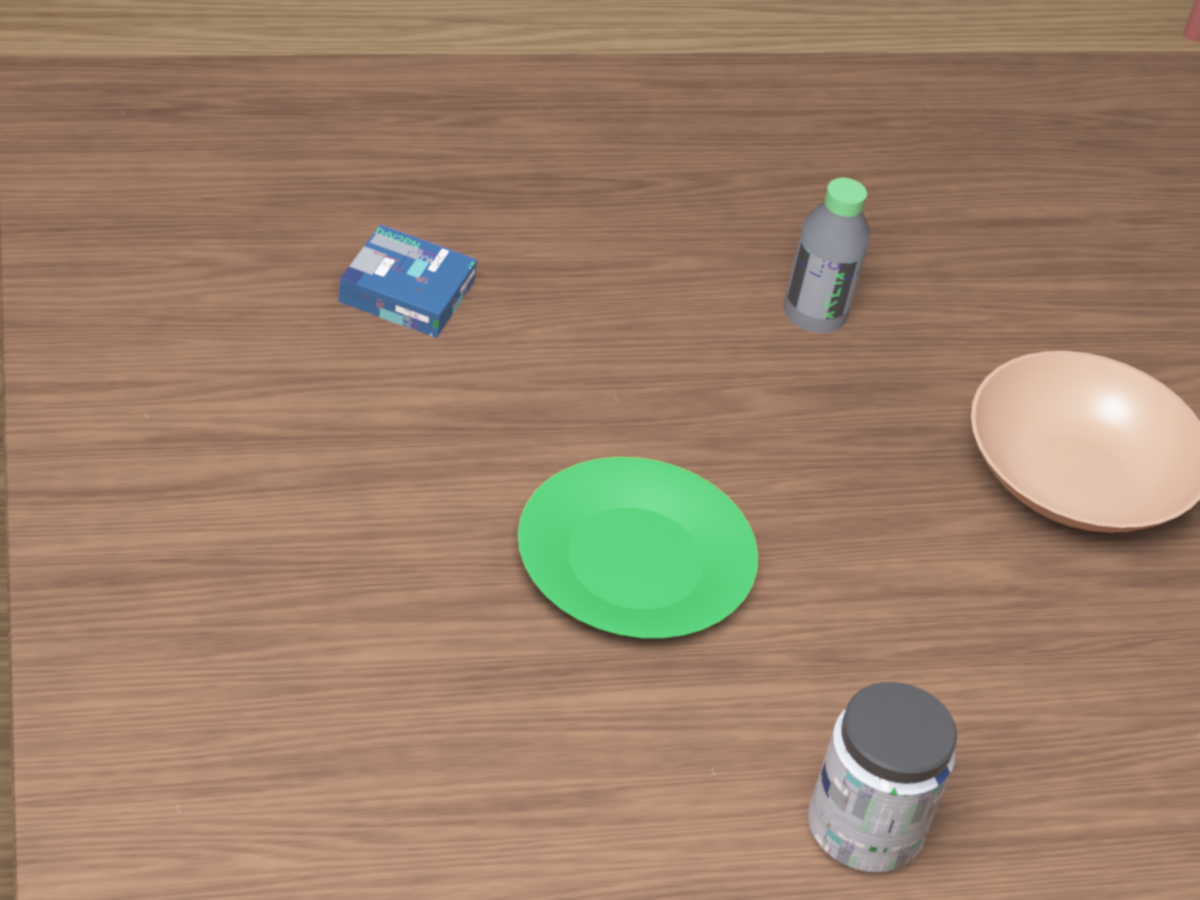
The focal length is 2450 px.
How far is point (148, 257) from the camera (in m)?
1.90
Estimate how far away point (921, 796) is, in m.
1.53
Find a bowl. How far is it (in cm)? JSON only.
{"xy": [1088, 441], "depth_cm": 189.3}
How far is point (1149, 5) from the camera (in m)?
3.44
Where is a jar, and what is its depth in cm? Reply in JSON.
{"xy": [883, 776], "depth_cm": 151.6}
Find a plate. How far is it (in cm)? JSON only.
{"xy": [638, 547], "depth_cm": 175.3}
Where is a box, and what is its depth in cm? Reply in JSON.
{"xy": [407, 281], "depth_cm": 188.5}
